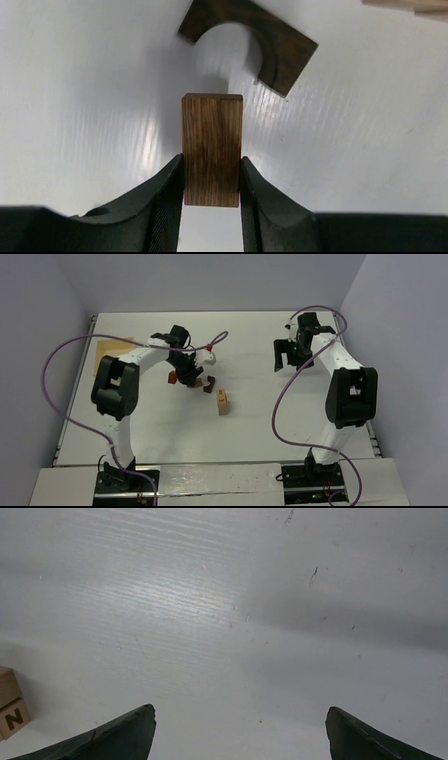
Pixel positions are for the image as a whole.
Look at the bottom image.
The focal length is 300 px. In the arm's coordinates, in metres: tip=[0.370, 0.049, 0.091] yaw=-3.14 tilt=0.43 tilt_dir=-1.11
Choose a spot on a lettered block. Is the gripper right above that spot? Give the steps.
Lettered block: at (11, 714)
Where the gripper would land: (264, 649)
Gap right in the image ≈ -0.241 m
Gap up in the image ≈ -0.081 m
Image right, in the arm's axes = (cos(yaw), sin(yaw)) = (cos(-3.14), sin(-3.14)) = (-1.000, -0.002)
Image up, in the arm's axes = (-sin(yaw), cos(yaw)) = (0.002, -1.000)
Move = gap right · image right + gap up · image up = -0.241 · (-1.000, -0.002) + (-0.081) · (0.002, -1.000) = (0.241, 0.081) m
New position = tip + move = (0.370, 0.049) + (0.241, 0.081) = (0.611, 0.130) m
Length of the move = √(0.241² + 0.081²) = 0.254 m
Lined up (within 0.02 m)? 0.254 ≥ 0.02, so no
